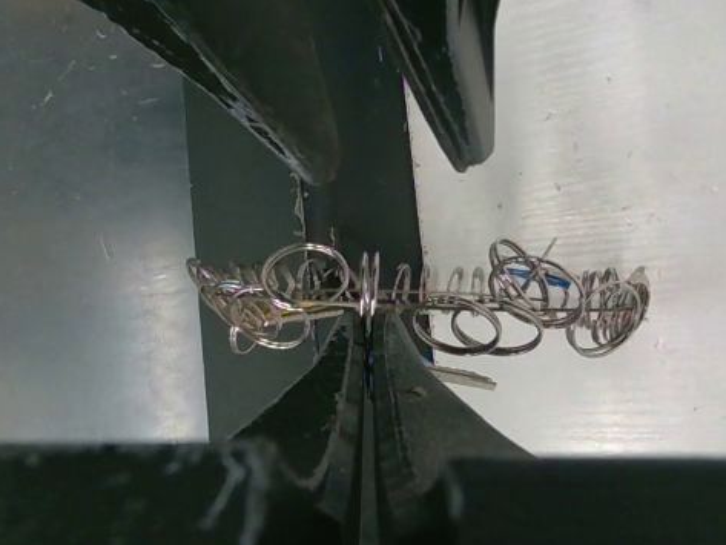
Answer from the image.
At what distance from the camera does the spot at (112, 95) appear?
15.3 in.
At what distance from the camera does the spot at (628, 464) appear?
1.3 in.
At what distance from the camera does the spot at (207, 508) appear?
1.3 in.
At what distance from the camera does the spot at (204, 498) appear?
1.3 in.
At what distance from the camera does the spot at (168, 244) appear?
14.8 in.
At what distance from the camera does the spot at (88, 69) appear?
15.5 in.
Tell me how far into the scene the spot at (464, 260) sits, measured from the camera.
Approximately 12.9 in.
